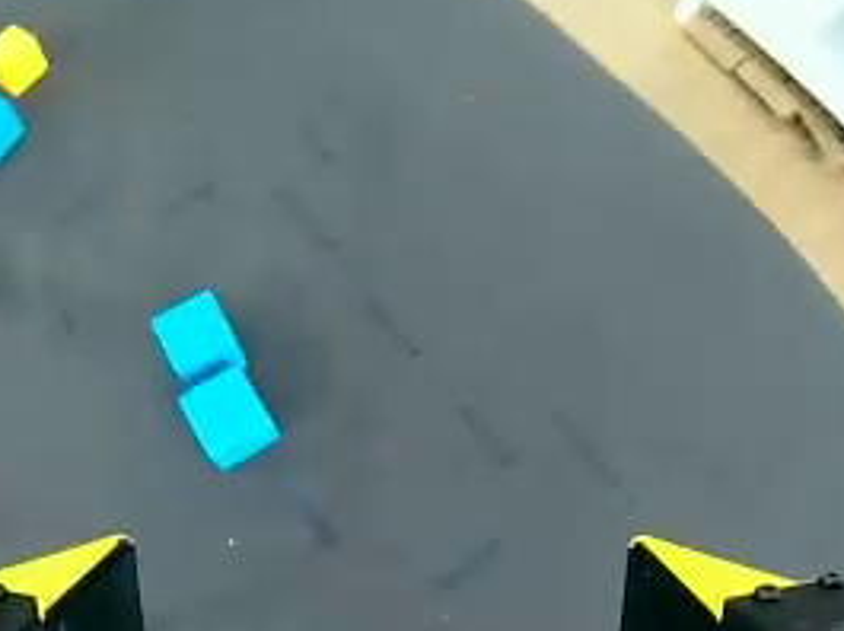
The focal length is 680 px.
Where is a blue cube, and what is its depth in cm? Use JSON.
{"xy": [227, 412], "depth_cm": 26.9}
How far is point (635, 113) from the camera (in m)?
0.384
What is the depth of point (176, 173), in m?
0.355
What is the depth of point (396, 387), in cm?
30.7
